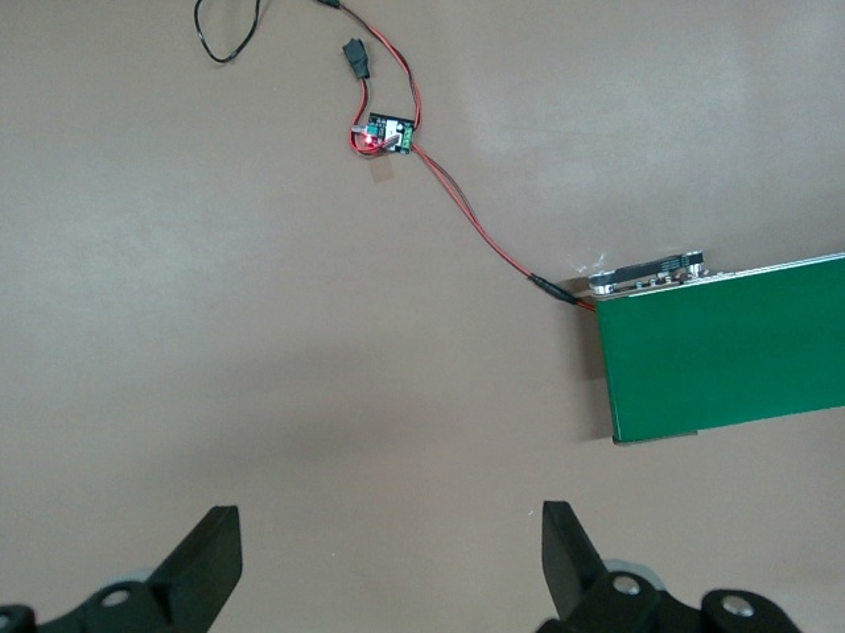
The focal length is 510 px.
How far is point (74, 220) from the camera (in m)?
0.583
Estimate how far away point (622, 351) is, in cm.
50.7
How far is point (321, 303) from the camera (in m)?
0.585
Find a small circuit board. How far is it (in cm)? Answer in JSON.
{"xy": [383, 128], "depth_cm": 53.9}
